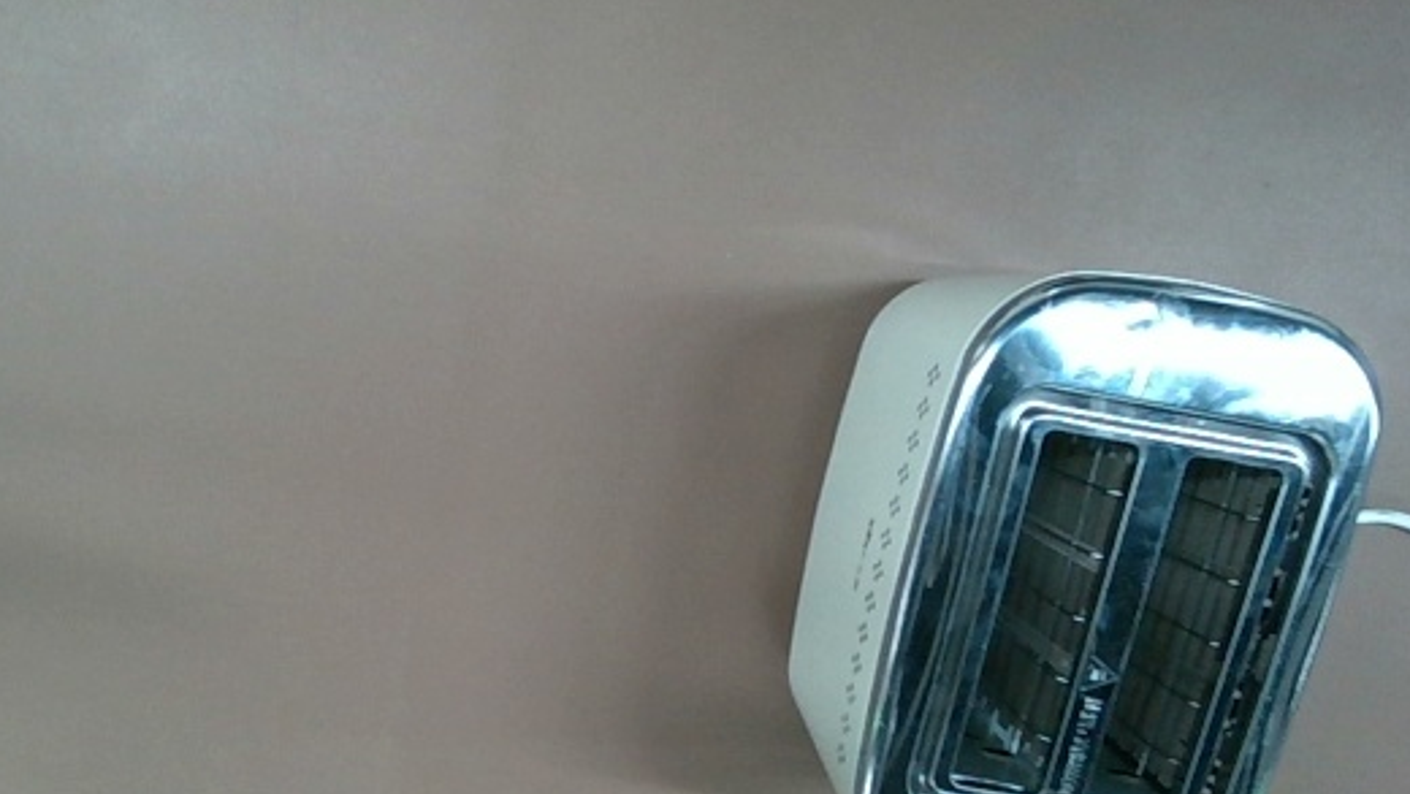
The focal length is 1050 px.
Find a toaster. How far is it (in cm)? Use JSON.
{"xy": [1091, 494], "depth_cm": 38.9}
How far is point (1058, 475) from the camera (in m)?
0.399
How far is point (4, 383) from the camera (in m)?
0.563
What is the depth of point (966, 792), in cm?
39.8
